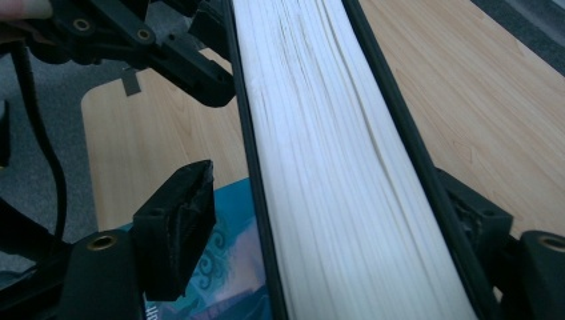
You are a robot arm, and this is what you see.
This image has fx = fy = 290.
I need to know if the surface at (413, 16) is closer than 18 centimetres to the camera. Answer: No
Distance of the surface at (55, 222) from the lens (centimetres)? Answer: 95.9 centimetres
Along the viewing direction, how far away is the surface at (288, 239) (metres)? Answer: 0.065 metres
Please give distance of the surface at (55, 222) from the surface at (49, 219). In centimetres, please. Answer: 2.5 centimetres
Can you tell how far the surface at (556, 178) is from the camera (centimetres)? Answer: 31.2 centimetres
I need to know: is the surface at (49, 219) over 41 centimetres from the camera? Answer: Yes
